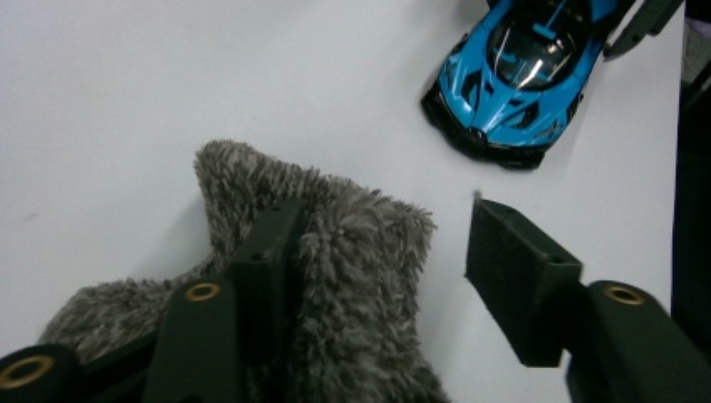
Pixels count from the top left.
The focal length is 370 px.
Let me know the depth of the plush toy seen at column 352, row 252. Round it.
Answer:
6 centimeters
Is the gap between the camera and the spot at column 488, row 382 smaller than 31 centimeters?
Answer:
yes
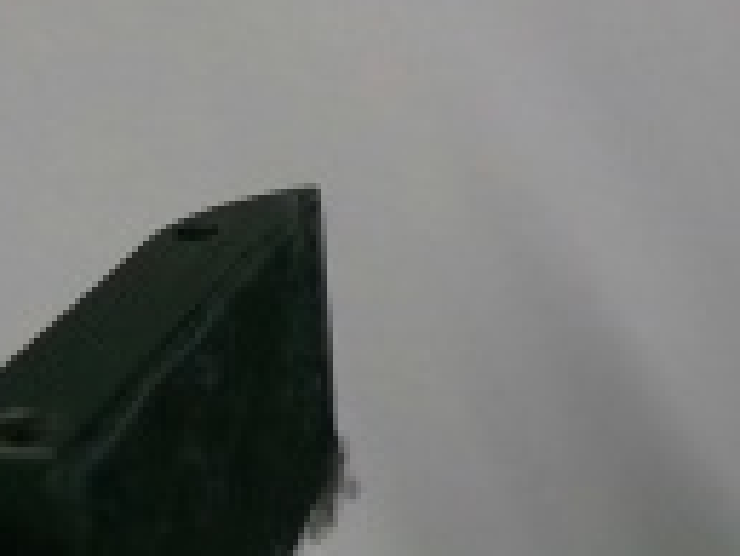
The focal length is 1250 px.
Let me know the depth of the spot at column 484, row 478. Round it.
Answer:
16 centimeters
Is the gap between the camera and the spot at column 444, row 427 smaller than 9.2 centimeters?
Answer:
no
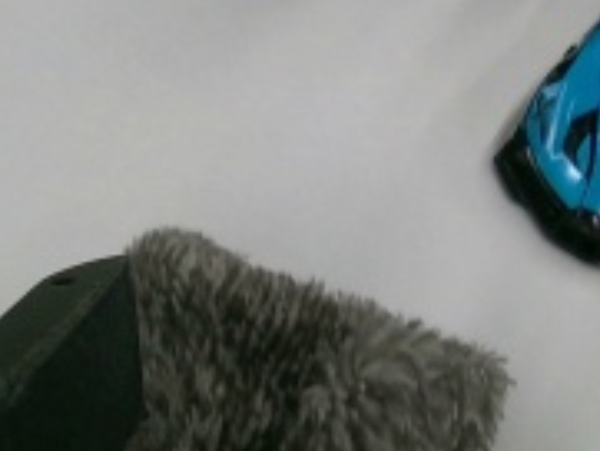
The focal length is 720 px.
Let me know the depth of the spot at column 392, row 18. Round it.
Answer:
26 centimeters
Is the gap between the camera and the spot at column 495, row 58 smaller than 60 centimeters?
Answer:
yes
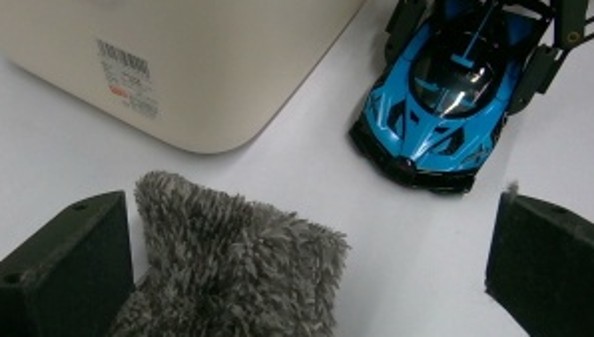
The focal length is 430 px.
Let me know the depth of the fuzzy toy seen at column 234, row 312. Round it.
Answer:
10 centimeters
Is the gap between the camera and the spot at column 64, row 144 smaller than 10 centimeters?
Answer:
no
